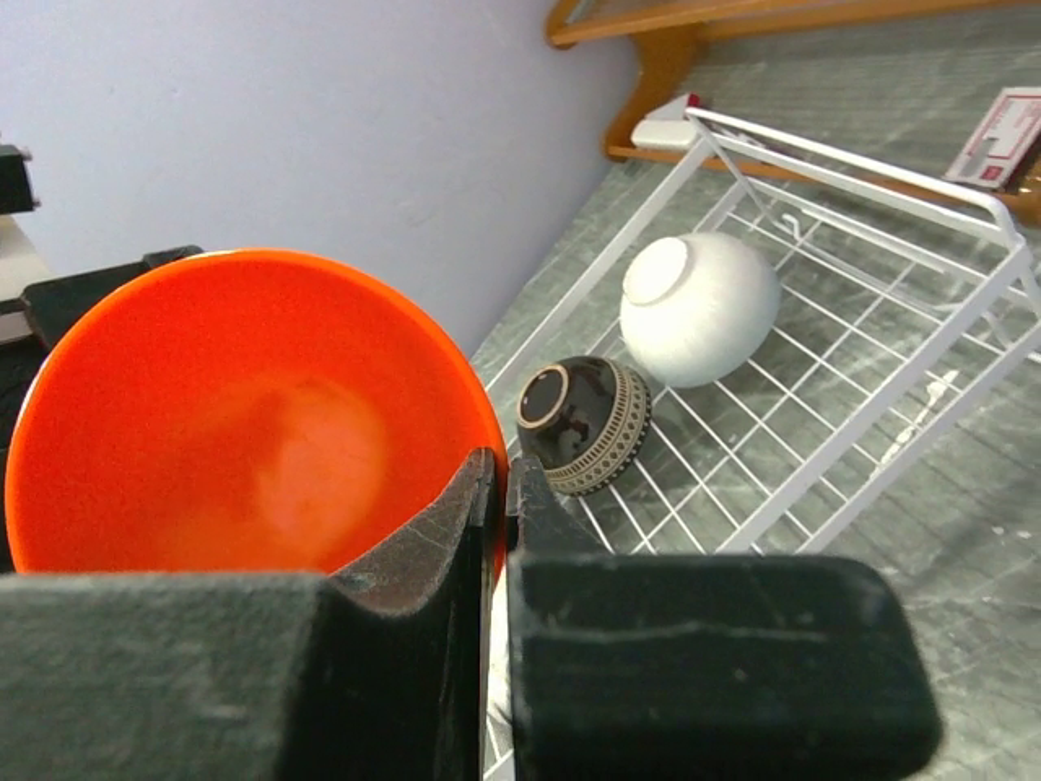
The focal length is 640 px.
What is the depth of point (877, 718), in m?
0.03
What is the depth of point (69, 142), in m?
0.59
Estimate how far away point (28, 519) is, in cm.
14.2
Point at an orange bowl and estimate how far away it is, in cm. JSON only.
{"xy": [254, 410], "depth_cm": 17.2}
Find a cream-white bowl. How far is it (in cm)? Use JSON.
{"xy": [700, 292], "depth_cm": 41.7}
